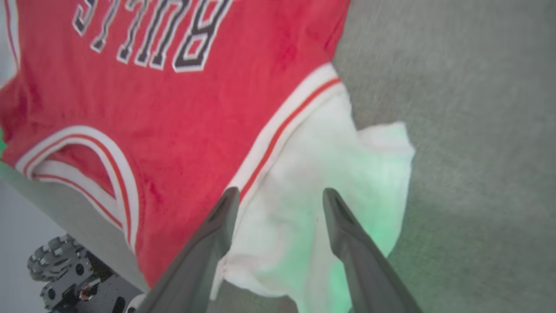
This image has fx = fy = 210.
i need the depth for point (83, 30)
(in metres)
0.184 meters

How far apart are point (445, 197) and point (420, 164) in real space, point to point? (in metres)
0.023 meters

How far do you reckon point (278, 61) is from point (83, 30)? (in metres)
0.191 meters

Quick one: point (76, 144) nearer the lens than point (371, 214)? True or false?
false

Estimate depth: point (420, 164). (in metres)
0.123 meters

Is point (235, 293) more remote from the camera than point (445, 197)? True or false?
true

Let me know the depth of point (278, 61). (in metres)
0.138 meters

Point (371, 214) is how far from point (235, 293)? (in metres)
0.107 meters

